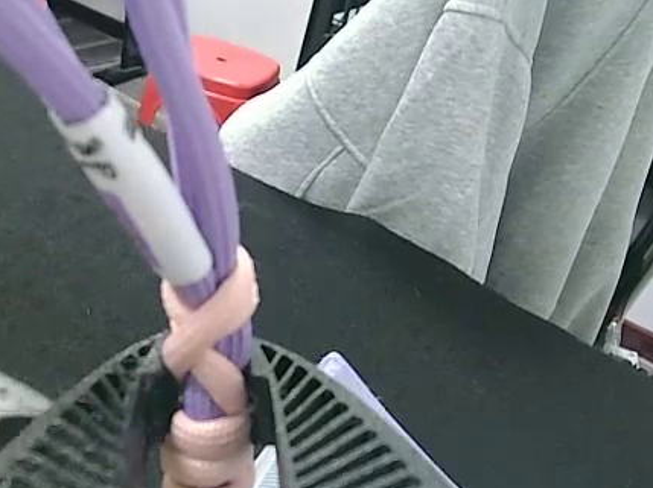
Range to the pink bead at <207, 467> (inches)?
4.6

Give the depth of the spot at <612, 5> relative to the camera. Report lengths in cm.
51.5

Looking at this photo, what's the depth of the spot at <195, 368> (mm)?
109

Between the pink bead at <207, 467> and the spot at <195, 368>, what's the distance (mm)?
20

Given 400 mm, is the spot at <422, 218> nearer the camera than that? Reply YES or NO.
NO

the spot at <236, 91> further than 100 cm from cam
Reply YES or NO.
YES

